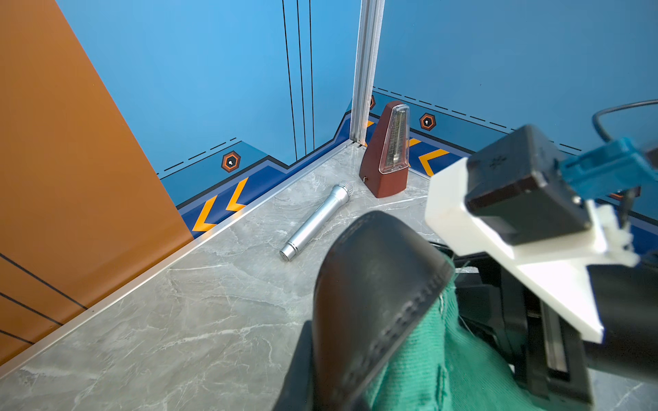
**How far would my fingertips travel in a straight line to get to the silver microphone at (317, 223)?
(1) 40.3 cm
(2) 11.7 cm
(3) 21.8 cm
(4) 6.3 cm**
(1)

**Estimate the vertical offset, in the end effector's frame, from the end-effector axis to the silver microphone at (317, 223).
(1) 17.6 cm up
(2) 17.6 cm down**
(2)

